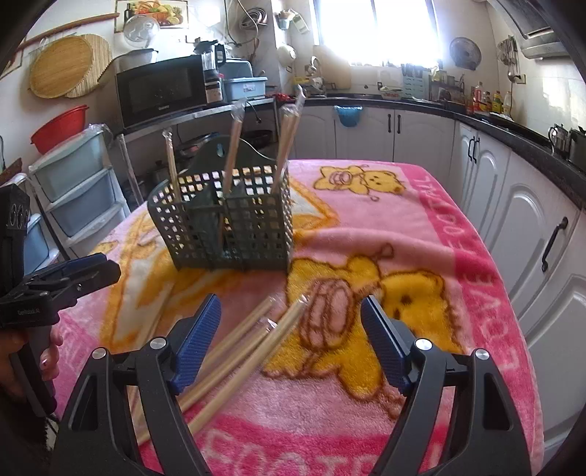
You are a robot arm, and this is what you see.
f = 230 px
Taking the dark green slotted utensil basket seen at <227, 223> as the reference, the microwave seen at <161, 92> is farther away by 400 mm.
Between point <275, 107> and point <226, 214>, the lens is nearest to point <226, 214>.
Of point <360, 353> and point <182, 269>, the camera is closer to point <360, 353>.
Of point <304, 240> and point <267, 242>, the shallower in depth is point <267, 242>.
